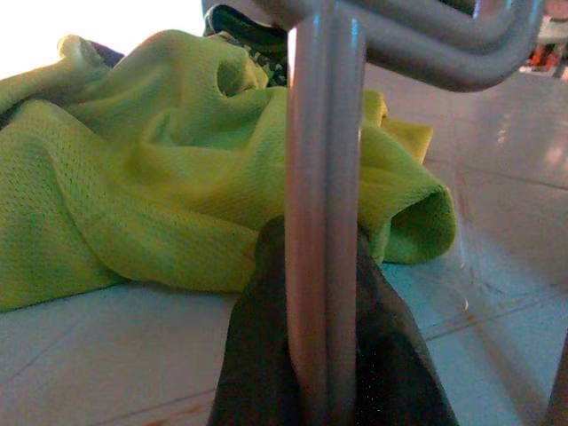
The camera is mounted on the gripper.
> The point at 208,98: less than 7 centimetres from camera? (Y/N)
N.
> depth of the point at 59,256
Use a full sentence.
The photo places the point at 59,256 at a depth of 10.5 centimetres.
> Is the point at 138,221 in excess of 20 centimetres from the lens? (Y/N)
N.
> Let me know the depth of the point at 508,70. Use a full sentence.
Along the camera's viewing axis, the point at 508,70 is 6.0 centimetres out.
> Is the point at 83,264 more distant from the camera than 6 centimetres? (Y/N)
Y.
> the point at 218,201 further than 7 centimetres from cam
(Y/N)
Y.
